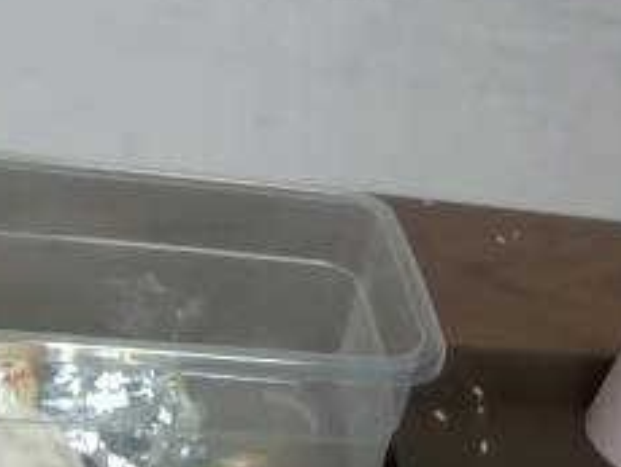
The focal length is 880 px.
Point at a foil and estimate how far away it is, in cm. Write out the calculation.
Location: (125, 411)
Opposite edges: (66, 437), (198, 437)
Size in the image = 198 - 66 = 132 px
Real size ~ 4.1 cm
Depth = focal length * real size / size in the image = 880 * 4.1 / 132 = 27.3 cm
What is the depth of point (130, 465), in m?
0.283
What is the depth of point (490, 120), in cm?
59.9
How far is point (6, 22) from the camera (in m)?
0.556
